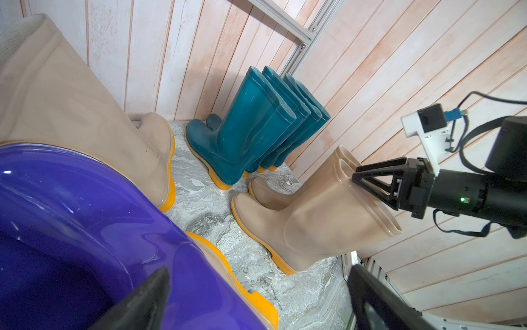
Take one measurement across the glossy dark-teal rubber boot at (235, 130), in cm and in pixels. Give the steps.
Actual size ≈ 26.0 cm
Edge pixels: (202, 161), (277, 93)
Size in the image = √((277 − 202)² + (161 − 93)²) = 101 px
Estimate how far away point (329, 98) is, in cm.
70.3
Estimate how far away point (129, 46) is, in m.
0.395
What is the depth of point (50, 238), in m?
0.162
